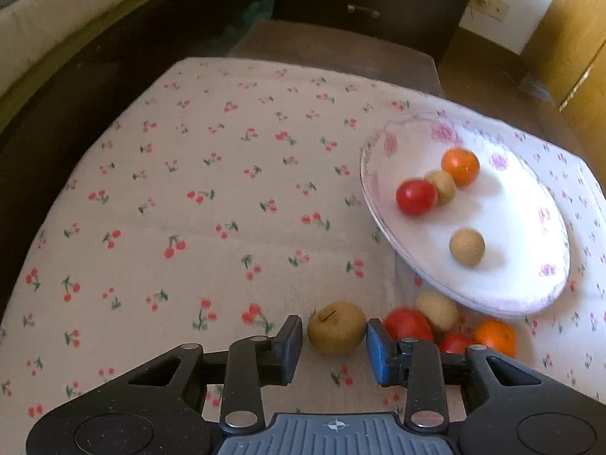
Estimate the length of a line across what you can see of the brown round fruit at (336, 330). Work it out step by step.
Actual span ≈ 2.7 cm
Edges: (330, 303), (343, 355)
Span in pixels = √((343 - 330)² + (355 - 303)²) = 54 px
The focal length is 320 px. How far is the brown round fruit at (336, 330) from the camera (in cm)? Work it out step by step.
Depth = focal length · actual span / span in pixels = 320 · 2.7 / 54 = 16.0 cm
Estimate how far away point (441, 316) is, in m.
0.170
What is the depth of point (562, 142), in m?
0.793
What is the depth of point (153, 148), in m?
0.209
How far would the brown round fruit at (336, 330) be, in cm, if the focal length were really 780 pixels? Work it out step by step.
Depth = focal length · actual span / span in pixels = 780 · 2.7 / 54 = 39.0 cm
